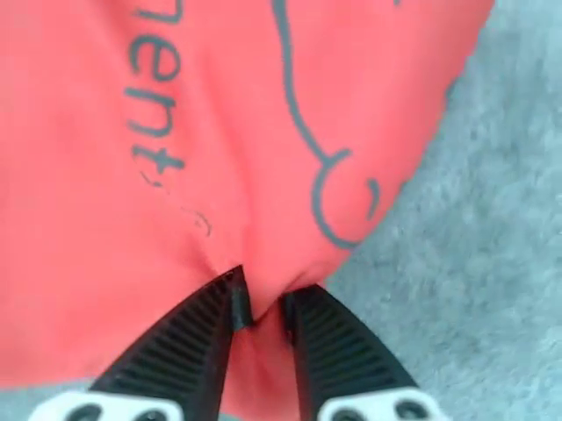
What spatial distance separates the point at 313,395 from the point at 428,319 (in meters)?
0.109

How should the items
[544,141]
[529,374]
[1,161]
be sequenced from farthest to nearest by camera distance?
[529,374]
[544,141]
[1,161]

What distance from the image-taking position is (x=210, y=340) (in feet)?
0.315

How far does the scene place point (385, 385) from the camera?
0.271 feet

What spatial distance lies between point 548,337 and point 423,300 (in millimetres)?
70

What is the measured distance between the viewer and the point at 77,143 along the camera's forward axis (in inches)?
5.16

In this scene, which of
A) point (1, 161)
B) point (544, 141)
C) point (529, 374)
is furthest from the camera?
point (529, 374)

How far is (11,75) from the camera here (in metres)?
0.123

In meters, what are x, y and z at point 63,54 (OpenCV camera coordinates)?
(-0.070, -0.048, 0.123)

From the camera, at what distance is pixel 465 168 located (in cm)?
15.0

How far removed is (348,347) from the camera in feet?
0.310

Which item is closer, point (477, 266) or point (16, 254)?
point (16, 254)

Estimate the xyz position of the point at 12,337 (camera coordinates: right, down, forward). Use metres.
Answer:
(-0.101, 0.046, 0.144)

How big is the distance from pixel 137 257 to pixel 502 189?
0.140 metres

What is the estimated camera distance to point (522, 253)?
167 mm

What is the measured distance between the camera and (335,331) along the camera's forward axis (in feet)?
0.330

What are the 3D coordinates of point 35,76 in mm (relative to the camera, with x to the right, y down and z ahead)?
(-80, -42, 124)

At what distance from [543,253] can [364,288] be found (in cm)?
7.8

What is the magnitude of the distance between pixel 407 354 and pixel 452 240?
58 millimetres

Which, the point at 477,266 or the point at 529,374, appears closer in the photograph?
the point at 477,266

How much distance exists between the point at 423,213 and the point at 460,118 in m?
0.037

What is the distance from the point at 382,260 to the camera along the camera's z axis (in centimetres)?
16.1

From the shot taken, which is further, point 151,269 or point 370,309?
point 370,309
